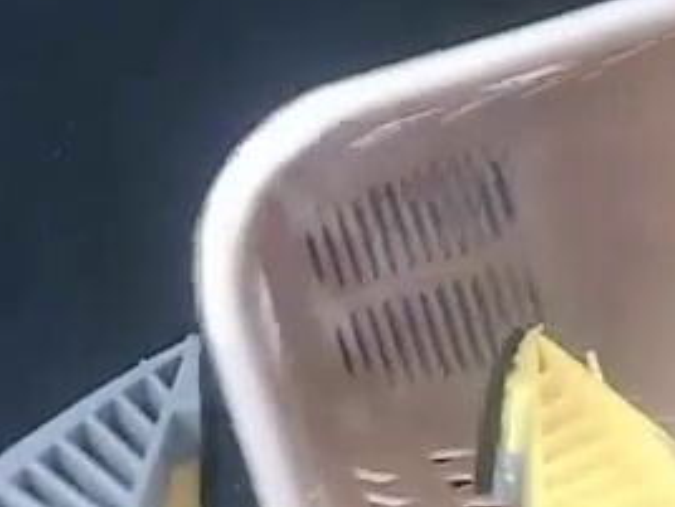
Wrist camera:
(1) depth from camera for the spot at pixel (127, 94)
(in centimeters)
Solution: Its depth is about 24.5 centimeters.
(2) Say how far the spot at pixel (127, 94) is from the spot at pixel (18, 167). (in centimeters)
Solution: Close to 2.8 centimeters.
(3) Distance of the spot at pixel (18, 167) from the lens (centimeters)?
Solution: Estimated at 24.5 centimeters.
(4) Is the spot at pixel (260, 49) nearer to the camera than the spot at pixel (562, 417), or the other way round?
Solution: The nearer one is the spot at pixel (562, 417).
(5) Quick one: depth of the spot at pixel (336, 41) (centimeters)?
Solution: 24.7 centimeters from the camera.
(6) Which has the larger distance to the camera, the spot at pixel (81, 261) or the spot at pixel (66, 477)?
Solution: Probably the spot at pixel (81, 261).
